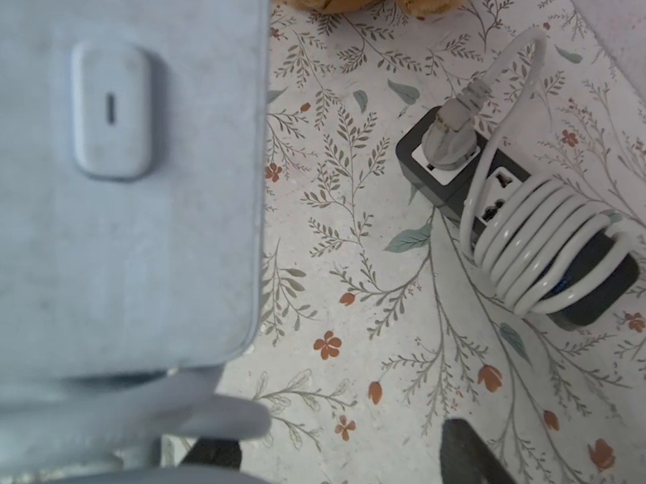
Fingertips to the black power strip near (445, 195), what's the distance (centimeters)? Number only. Answer: 19.0
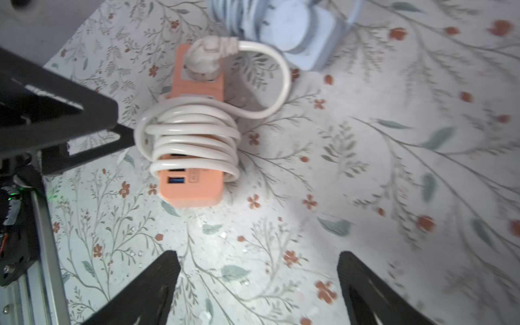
Fingertips to the orange power strip near (190, 187), what's the distance (centimeters)? Number only. Answer: 8.1
